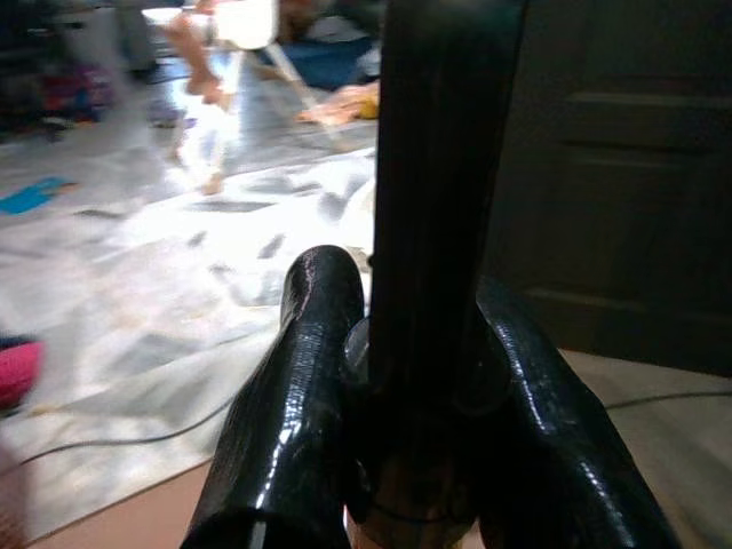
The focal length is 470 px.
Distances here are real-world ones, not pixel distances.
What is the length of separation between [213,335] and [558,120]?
3.092 ft

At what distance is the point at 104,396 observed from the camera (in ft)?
3.49

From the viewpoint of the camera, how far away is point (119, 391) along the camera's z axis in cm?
107.2

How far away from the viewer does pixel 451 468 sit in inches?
2.53

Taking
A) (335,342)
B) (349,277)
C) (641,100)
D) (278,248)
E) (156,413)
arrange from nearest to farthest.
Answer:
1. (335,342)
2. (349,277)
3. (641,100)
4. (156,413)
5. (278,248)

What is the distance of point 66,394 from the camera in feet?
3.52

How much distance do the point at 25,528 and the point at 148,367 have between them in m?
0.38

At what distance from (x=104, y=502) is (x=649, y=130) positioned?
1220 millimetres

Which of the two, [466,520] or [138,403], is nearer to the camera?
[466,520]

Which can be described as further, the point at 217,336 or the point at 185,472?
the point at 217,336

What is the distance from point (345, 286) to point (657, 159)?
3.152 ft

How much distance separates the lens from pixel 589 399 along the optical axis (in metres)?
0.06

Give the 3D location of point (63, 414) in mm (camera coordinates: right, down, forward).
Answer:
(-673, 316, 1028)

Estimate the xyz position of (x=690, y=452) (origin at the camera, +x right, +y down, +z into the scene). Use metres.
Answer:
(0.630, 0.351, 0.898)

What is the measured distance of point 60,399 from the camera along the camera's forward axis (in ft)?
3.48

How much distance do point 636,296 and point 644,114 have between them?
377 mm

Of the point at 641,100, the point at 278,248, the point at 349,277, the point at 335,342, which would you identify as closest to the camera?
the point at 335,342

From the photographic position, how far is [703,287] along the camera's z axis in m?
0.94

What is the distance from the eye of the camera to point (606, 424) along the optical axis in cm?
6.0

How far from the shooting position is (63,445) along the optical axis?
96.6cm

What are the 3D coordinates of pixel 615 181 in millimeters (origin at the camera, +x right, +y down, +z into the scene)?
(475, -174, 881)

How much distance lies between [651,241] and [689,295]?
0.497 feet

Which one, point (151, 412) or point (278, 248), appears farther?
point (278, 248)
